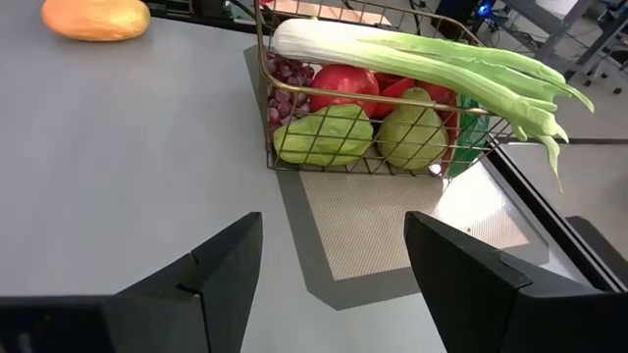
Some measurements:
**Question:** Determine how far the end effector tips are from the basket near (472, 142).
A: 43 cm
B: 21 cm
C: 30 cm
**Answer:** C

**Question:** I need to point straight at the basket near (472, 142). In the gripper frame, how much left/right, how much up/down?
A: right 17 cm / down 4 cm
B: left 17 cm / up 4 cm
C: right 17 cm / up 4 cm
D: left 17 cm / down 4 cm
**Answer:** A

